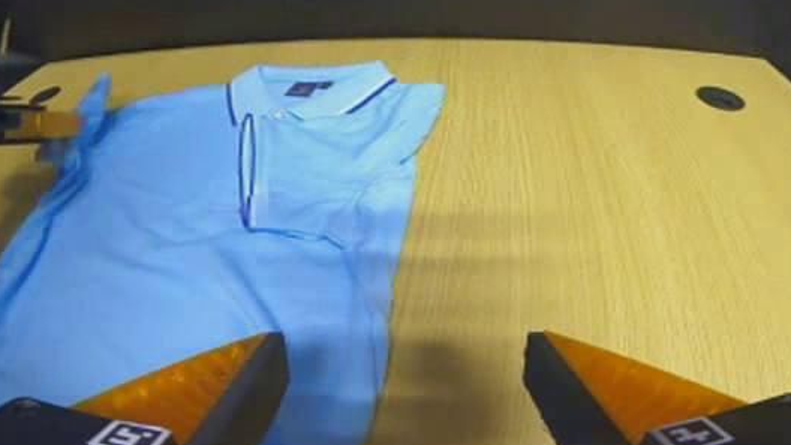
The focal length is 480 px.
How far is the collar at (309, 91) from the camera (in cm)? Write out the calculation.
True span ≈ 17.0 cm
Opposite edges: (226, 95), (382, 89)
Apparent span = √((382 − 226)² + (95 − 89)²) = 156 px
Depth = focal length × true span ÷ apparent span = 480 × 17.0 ÷ 156 = 52.3 cm
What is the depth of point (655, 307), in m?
0.266
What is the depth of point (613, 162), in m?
0.396
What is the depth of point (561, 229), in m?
0.334
